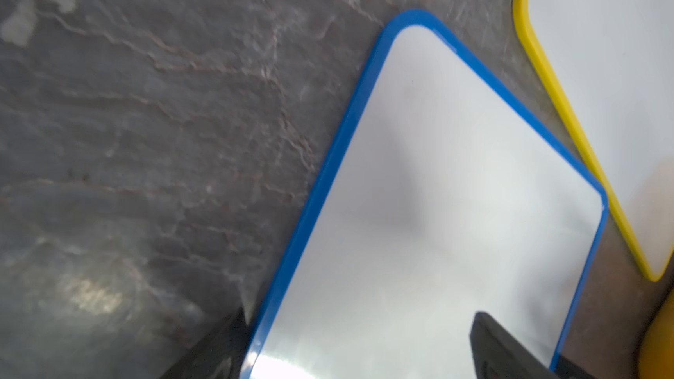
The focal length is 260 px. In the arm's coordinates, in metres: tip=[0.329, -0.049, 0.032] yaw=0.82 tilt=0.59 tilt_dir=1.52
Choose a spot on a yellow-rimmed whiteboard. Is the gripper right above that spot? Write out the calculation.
Yellow-rimmed whiteboard: at (617, 20)
Going straight down, the gripper lands at: (330, 302)
Gap right in the image ≈ 0.202 m
Gap up in the image ≈ 0.140 m
Image right, in the arm's axes = (cos(yaw), sin(yaw)) = (cos(0.82), sin(0.82)) = (0.682, 0.731)
Image up, in the arm's axes = (-sin(yaw), cos(yaw)) = (-0.731, 0.682)
Move = gap right × image right + gap up × image up = 0.202 × (0.682, 0.731) + 0.140 × (-0.731, 0.682) = (0.035, 0.243) m
Target = tip + move = (0.329, -0.049) + (0.035, 0.243) = (0.364, 0.194) m
Distance to move = √(0.035² + 0.243²) = 0.246 m
Lined up (within 0.02 m)? 0.246 ≥ 0.02, so no
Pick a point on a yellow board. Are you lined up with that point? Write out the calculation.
Yellow board: at (525, 33)
Going straight down, the gripper lands at: (330, 302)
Gap right in the image ≈ 0.109 m
Gap up in the image ≈ 0.118 m
Image right, in the arm's axes = (cos(yaw), sin(yaw)) = (cos(0.82), sin(0.82)) = (0.682, 0.731)
Image up, in the arm's axes = (-sin(yaw), cos(yaw)) = (-0.731, 0.682)
Move = gap right × image right + gap up × image up = 0.109 × (0.682, 0.731) + 0.118 × (-0.731, 0.682) = (-0.012, 0.160) m
Target = tip + move = (0.329, -0.049) + (-0.012, 0.160) = (0.317, 0.111) m
Distance to move = √((-0.012)² + 0.160²) = 0.160 m
Lined up (within 0.02 m)? 0.160 ≥ 0.02, so no
